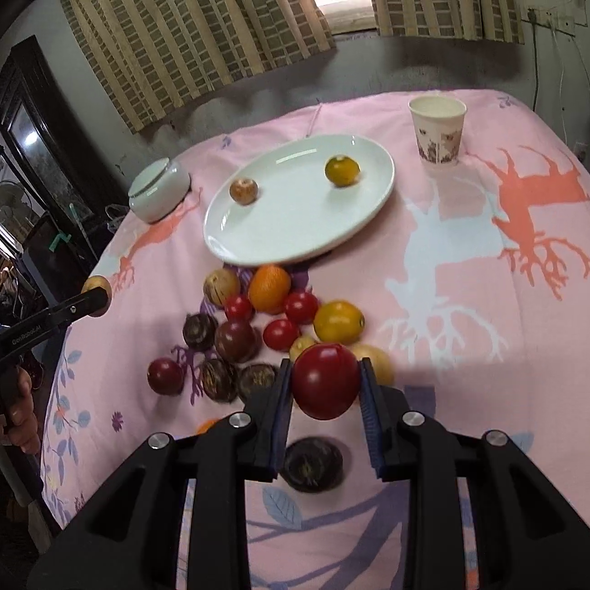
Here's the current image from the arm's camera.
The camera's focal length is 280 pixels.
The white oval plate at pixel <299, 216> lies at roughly 13.0 inches from the camera.
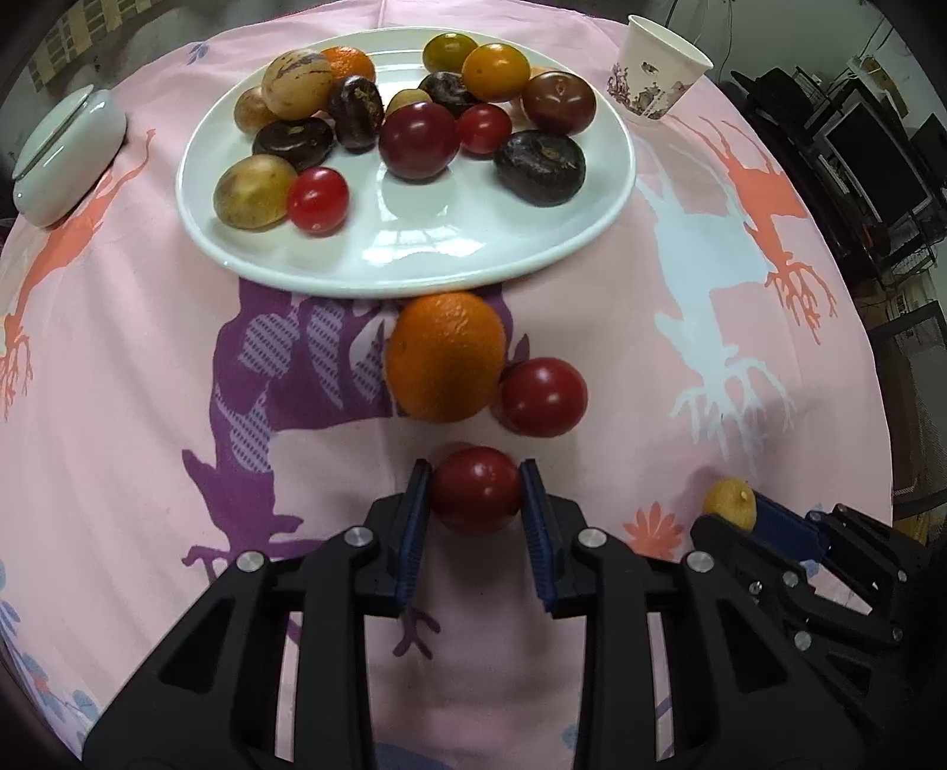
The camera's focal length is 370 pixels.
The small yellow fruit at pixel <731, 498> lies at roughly 4.5 inches from the camera.
